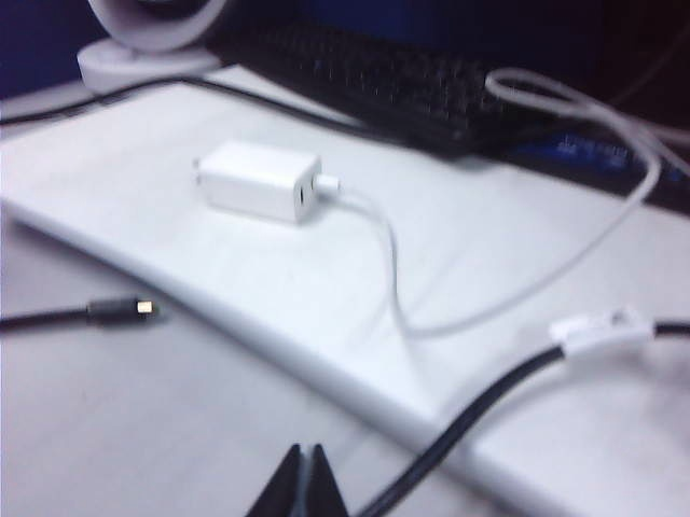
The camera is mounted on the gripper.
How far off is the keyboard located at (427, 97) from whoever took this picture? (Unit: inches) 16.1 inches.
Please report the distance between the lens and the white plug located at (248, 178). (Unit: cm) 30.8 centimetres.
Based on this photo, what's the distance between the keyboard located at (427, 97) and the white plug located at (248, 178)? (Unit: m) 0.184 metres.
